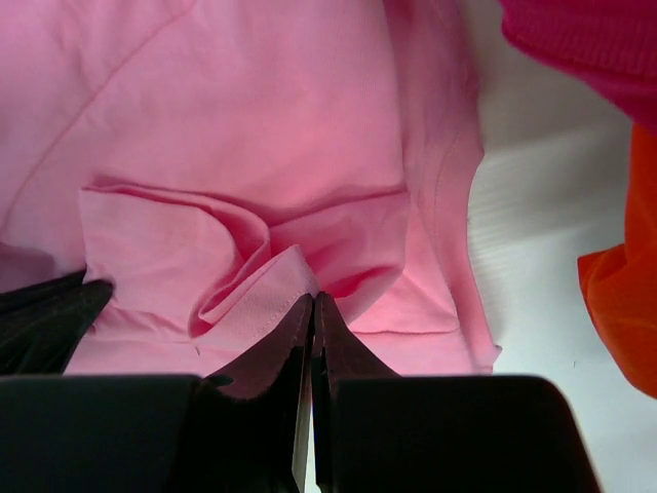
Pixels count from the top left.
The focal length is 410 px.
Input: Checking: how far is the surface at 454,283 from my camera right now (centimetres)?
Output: Somewhere near 21.2 centimetres.
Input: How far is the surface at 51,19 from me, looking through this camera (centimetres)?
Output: 13.7 centimetres.
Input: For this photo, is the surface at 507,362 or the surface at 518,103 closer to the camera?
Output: The surface at 518,103, it seems.
